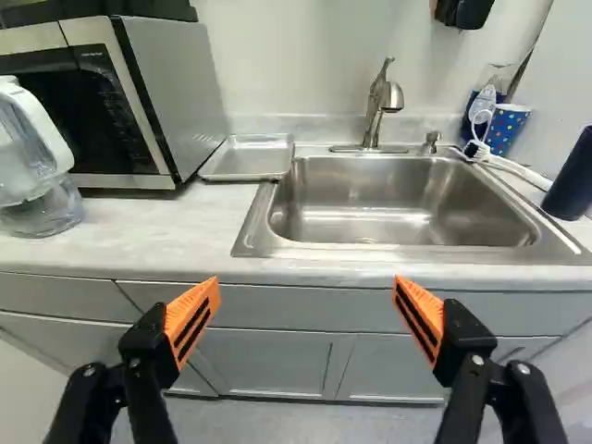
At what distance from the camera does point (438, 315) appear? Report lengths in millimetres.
Approximately 129mm
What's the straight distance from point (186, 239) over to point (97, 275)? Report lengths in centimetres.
Approximately 15.3cm
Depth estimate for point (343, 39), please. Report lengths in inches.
Approximately 24.8in
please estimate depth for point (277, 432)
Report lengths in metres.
Approximately 0.800m
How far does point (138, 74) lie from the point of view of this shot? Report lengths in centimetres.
Approximately 35.9cm
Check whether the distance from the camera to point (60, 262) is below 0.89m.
Yes
